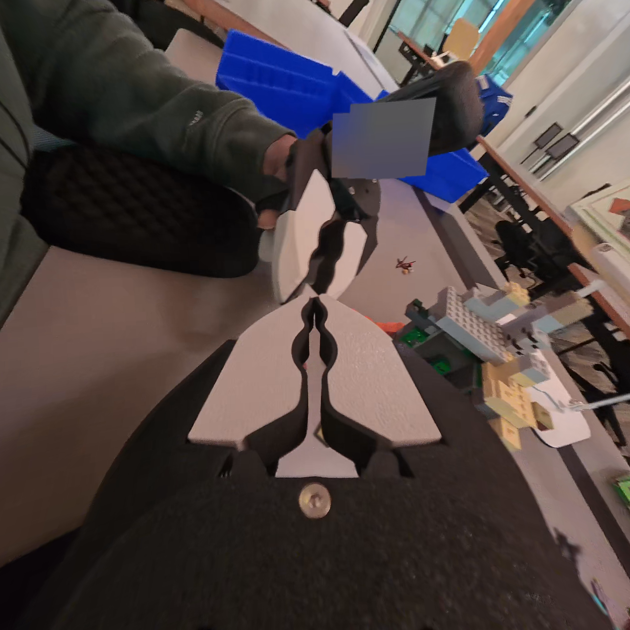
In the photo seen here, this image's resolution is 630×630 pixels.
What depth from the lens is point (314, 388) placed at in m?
0.234

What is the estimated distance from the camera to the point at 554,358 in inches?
19.76

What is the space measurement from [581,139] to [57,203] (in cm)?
594.5

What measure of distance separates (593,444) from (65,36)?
2.512 feet

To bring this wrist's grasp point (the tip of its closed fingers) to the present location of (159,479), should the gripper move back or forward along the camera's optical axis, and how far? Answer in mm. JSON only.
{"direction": "back", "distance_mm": 88}

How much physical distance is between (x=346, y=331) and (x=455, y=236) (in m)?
0.646

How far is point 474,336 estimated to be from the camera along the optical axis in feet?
0.709

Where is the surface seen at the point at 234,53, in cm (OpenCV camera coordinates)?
(-11.3, -36.7, 37.1)

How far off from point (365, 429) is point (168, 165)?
1.026 feet

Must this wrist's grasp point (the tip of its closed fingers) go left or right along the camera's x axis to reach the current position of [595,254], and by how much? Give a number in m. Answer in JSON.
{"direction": "right", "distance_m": 0.377}

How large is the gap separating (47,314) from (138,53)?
0.751ft

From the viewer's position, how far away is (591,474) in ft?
1.173

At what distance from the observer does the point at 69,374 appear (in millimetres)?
161

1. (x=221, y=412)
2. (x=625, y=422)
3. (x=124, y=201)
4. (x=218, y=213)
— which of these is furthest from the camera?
(x=625, y=422)

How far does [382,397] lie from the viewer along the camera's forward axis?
74mm

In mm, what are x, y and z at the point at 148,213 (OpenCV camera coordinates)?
(-144, -88, 228)

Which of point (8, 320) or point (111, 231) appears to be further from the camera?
point (111, 231)

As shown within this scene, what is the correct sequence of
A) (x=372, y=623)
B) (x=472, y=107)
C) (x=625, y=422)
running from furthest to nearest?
(x=625, y=422) → (x=472, y=107) → (x=372, y=623)

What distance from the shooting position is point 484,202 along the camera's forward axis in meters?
4.383

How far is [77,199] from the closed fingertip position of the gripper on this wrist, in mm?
210

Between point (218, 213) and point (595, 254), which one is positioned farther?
point (595, 254)

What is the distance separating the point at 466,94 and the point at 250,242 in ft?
0.656

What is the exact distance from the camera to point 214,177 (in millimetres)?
270

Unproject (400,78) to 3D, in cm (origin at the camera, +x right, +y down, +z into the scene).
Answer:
(139.6, -385.2, 430.0)

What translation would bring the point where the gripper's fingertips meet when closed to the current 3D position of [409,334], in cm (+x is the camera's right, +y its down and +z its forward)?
(9.2, 2.8, 11.4)

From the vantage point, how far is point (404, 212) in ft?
1.827
